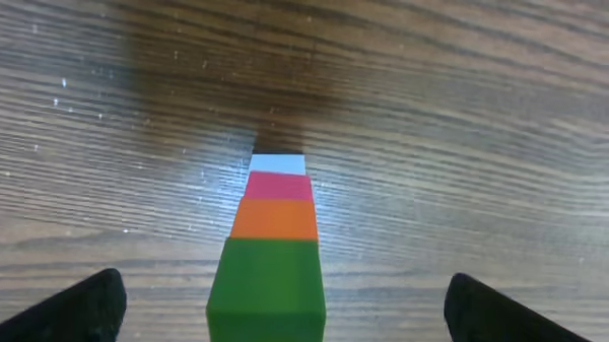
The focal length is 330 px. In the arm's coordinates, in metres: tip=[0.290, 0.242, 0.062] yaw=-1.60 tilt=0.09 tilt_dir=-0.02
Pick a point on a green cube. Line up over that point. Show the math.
Green cube: at (267, 295)
Going straight down, the gripper lands at: (283, 288)
Offset right in the image ≈ -0.003 m
Offset up in the image ≈ 0.014 m, after correcting for the viewing angle (in raw pixels, the point is below the landing spot)
Image right, in the arm's axes = (cos(yaw), sin(yaw)) = (cos(-1.60), sin(-1.60)) = (-0.029, -1.000)
Image up, in the arm's axes = (-sin(yaw), cos(yaw)) = (1.000, -0.029)
Move = offset right * image right + offset up * image up = -0.003 * (-0.029, -1.000) + 0.014 * (1.000, -0.029) = (0.014, 0.003) m
Goal = tip + move = (0.290, 0.242) + (0.014, 0.003) = (0.304, 0.245) m
Distance to move = sqrt(0.014^2 + 0.003^2) = 0.014 m
Already lined up (within 0.02 m)? 0.014 < 0.02, so yes
